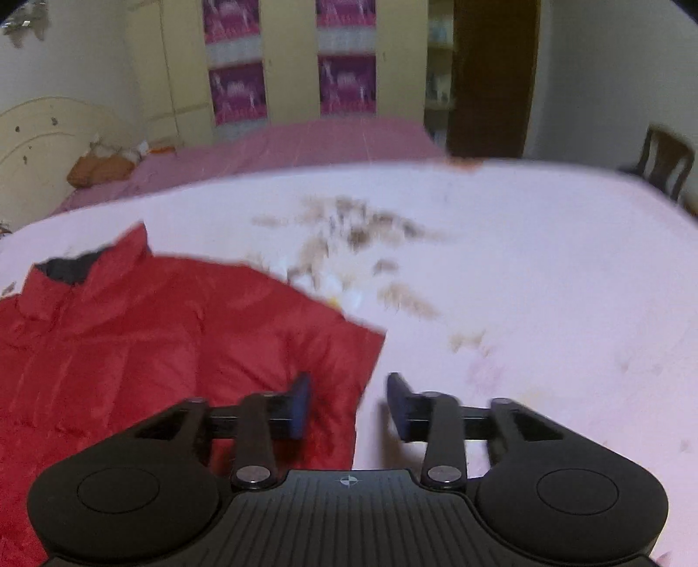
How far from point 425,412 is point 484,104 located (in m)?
3.10

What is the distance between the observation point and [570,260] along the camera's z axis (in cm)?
27.9

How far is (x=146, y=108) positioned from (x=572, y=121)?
133.85 inches

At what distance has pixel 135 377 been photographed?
17.7 centimetres

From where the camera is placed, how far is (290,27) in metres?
1.52

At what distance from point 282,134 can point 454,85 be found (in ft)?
5.71

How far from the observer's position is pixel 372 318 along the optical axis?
0.23 m

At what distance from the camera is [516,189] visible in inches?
15.66

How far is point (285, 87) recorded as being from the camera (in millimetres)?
1818

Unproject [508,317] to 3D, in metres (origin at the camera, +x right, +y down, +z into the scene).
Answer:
(0.123, 0.013, 0.228)

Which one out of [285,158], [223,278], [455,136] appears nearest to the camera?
[223,278]

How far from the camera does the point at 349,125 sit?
1555mm

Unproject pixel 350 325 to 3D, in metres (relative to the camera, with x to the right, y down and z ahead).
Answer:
(0.002, 0.016, 0.211)

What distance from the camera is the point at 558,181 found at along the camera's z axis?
433mm

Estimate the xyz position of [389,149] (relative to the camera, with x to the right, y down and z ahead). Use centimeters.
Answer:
(17.4, -62.7, 124.0)

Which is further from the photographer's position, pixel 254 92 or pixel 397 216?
pixel 254 92

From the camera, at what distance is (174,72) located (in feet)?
5.23

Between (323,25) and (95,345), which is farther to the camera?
(323,25)

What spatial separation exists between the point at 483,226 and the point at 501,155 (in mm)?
3004

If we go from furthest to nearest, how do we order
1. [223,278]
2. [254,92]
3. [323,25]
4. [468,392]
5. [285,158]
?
[254,92], [323,25], [285,158], [223,278], [468,392]

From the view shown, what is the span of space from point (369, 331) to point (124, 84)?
2.46 m

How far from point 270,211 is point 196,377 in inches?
9.17

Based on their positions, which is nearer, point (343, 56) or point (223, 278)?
point (223, 278)
